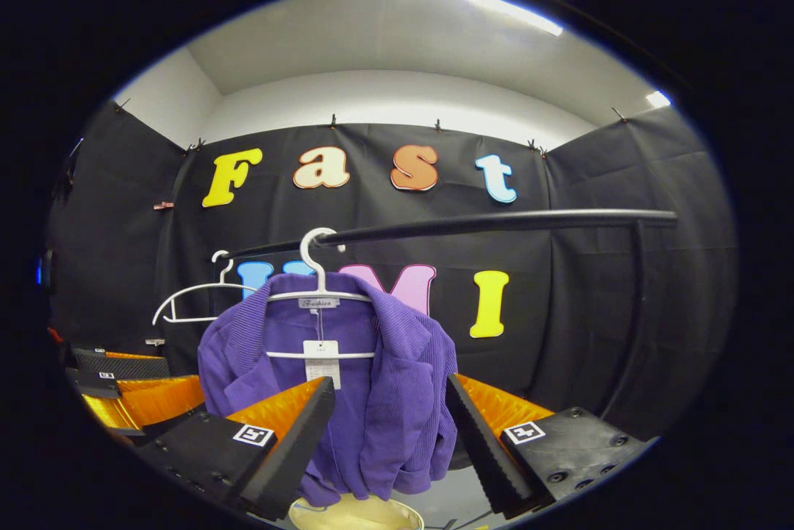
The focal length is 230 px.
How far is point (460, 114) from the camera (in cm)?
127.8
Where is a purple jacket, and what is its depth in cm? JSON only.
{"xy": [388, 440], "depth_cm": 26.3}
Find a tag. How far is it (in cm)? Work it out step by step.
Location: (306, 302)
Edges: (298, 303), (339, 303)
Apparent size = 339 - 298 = 41 px
True size ≈ 5.4 cm
Depth = focal length · true size / apparent size = 230 · 5.4 / 41 = 30.3 cm
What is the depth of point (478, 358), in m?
0.823
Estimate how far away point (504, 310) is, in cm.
85.8
